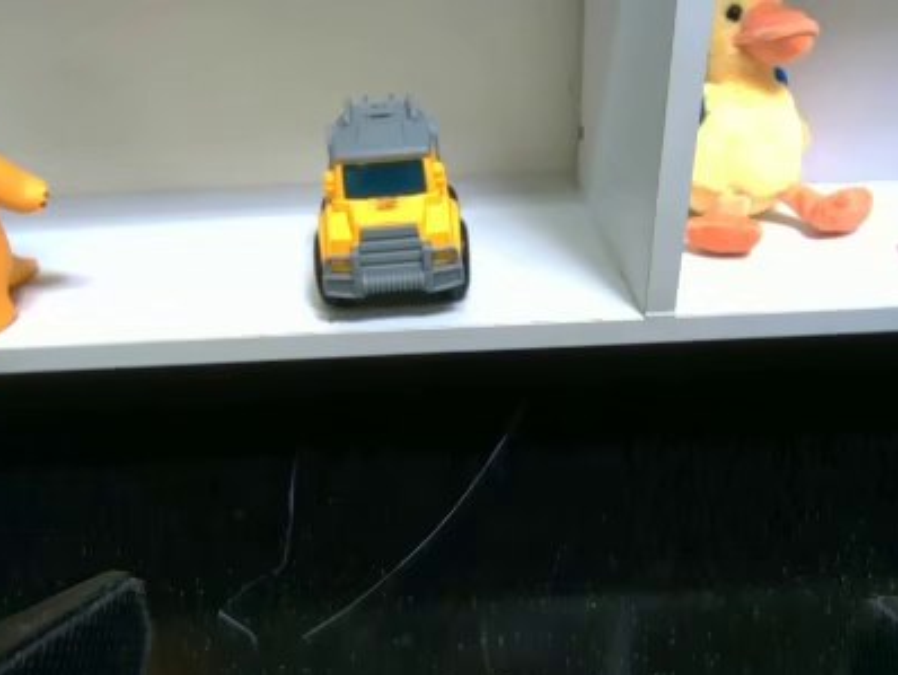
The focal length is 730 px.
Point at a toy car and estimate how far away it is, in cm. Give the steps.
Position in the image: (393, 247)
Edge pixels: (323, 202), (456, 197)
Apparent size = sqrt((456 - 323)^2 + (202 - 197)^2) = 133 px
Real size ≈ 5.2 cm
Distance from the camera = focal length * real size / apparent size = 730 * 5.2 / 133 = 28.5 cm
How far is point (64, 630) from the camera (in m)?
0.082
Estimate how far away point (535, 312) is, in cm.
29.6
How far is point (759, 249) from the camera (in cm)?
33.8
